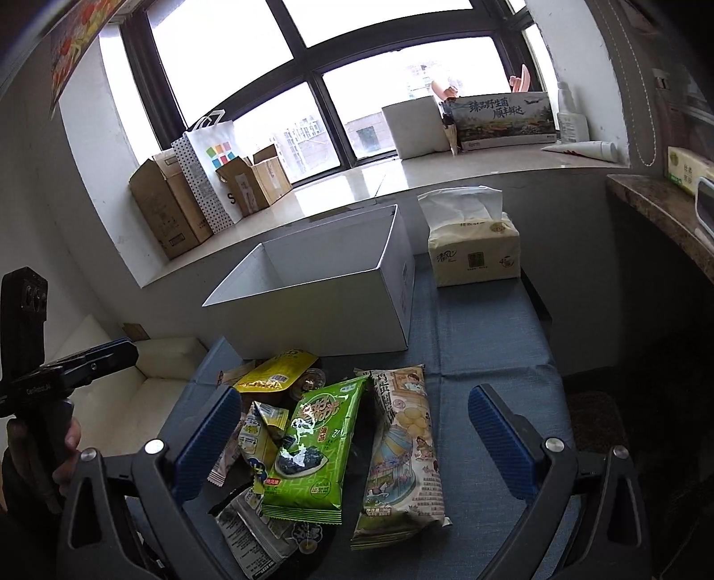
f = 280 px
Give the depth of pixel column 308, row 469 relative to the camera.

I'd say 18.3 cm.

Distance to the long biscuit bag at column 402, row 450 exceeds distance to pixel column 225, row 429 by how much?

About 10.1 cm.

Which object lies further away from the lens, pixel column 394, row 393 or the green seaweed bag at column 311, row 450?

Pixel column 394, row 393 lies farther out.

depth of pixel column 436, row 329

Maybe 34.3 cm.

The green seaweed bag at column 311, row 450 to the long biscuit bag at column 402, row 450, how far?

About 7.2 cm.

